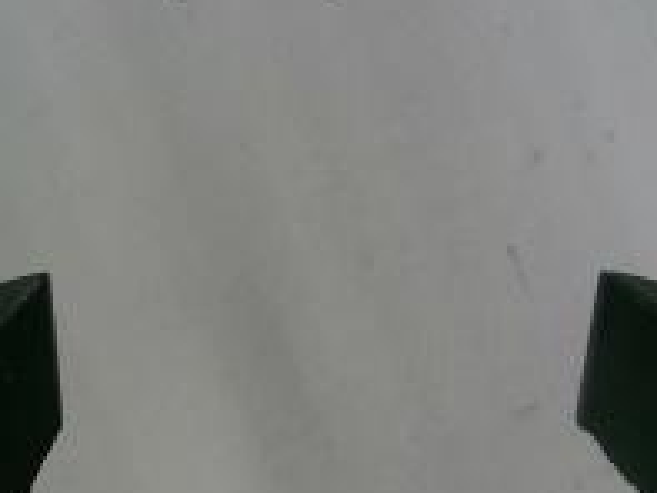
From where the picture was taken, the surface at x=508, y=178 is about 21 cm away.
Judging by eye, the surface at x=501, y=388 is 21 cm from the camera.
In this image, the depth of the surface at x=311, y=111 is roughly 20 cm.
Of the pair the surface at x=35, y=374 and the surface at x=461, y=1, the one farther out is the surface at x=461, y=1.
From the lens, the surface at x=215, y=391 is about 19 cm away.
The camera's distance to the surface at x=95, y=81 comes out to 19 cm.
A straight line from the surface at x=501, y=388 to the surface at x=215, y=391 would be 8 cm long.
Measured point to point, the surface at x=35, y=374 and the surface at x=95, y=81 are 12 cm apart.
